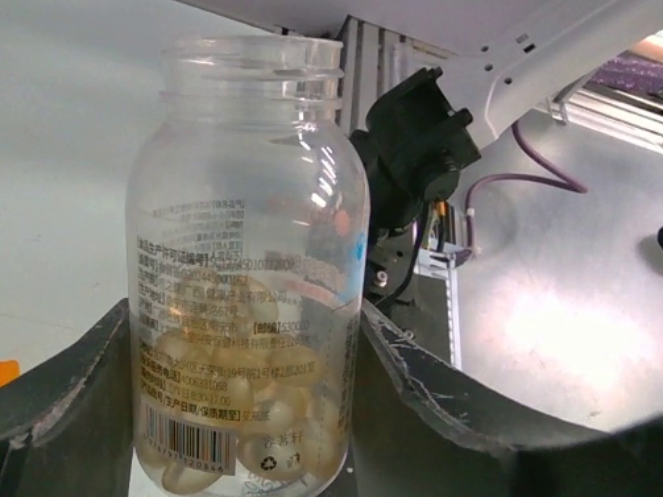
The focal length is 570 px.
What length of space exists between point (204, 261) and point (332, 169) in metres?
0.028

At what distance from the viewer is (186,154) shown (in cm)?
9.6

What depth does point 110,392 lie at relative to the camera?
0.304 ft

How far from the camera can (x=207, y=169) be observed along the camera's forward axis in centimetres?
9.5

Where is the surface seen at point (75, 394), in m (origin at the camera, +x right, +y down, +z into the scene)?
(-0.038, 0.022, 0.080)

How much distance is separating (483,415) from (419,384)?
1.5 centimetres

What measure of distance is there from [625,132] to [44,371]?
887 mm

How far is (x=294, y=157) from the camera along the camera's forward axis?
9.8 cm

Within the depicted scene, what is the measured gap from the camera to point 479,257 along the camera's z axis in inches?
23.39

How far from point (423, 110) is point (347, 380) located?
370 mm

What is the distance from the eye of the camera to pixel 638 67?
0.877 m

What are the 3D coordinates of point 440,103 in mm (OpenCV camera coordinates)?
(83, -112, 452)

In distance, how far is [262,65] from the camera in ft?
0.304

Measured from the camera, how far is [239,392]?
0.102m

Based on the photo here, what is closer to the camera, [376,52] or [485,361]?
[485,361]

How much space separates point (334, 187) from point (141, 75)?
1.725 feet

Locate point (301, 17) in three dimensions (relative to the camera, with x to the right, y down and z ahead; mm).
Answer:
(-42, -307, 749)

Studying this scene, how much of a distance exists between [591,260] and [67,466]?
66.4 centimetres

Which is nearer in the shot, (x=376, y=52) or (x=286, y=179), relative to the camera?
(x=286, y=179)

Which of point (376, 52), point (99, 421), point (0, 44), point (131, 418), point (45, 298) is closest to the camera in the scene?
point (99, 421)

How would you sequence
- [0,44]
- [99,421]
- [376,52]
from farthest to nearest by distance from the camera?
[376,52] → [0,44] → [99,421]

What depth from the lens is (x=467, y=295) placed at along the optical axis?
560mm

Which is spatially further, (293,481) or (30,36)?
(30,36)
